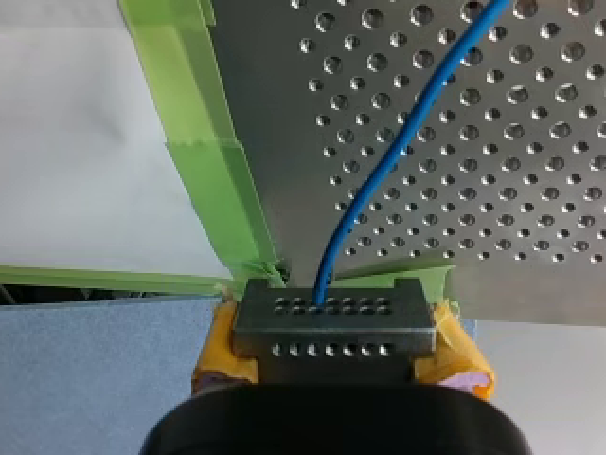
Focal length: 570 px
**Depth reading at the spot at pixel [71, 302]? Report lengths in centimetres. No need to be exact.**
47

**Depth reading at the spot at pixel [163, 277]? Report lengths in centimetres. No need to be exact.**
43

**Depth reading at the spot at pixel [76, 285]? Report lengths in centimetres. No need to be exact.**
47

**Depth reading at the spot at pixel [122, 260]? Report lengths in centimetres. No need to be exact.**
43

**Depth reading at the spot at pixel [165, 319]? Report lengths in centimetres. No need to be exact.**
46

